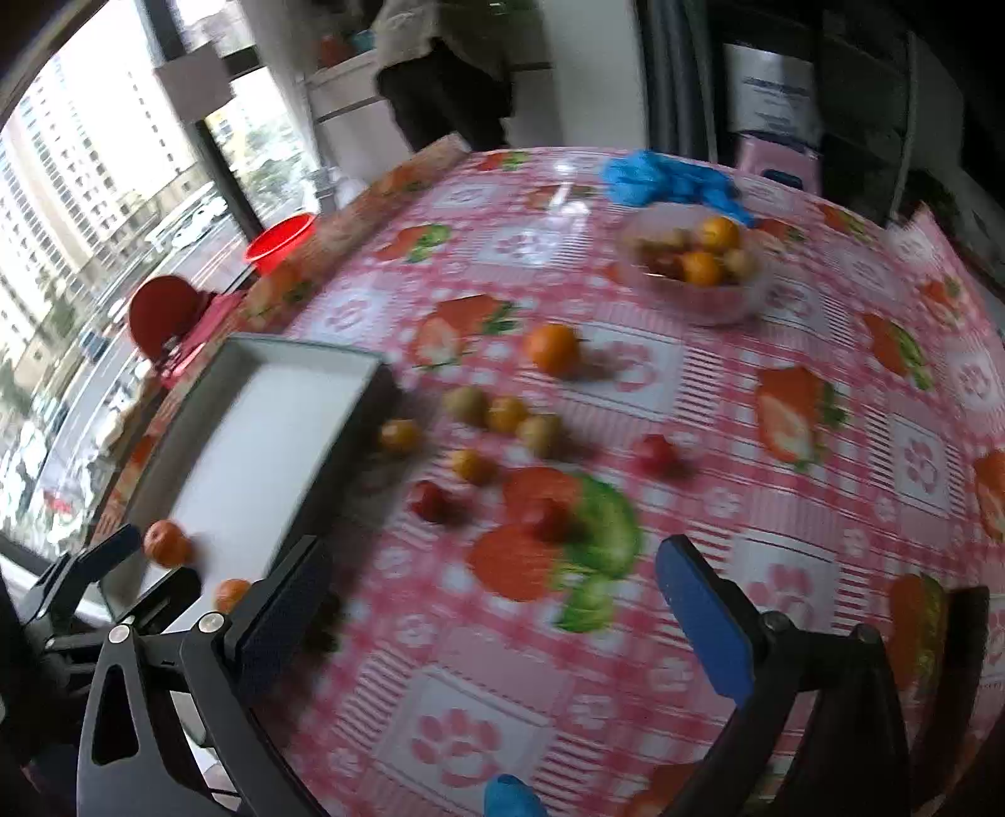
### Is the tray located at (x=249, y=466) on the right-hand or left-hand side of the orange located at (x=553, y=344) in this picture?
left

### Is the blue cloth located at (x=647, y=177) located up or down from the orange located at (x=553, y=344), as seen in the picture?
up

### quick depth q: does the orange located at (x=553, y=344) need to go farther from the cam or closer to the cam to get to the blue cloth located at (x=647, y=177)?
farther

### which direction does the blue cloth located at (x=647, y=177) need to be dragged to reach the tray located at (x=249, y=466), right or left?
left

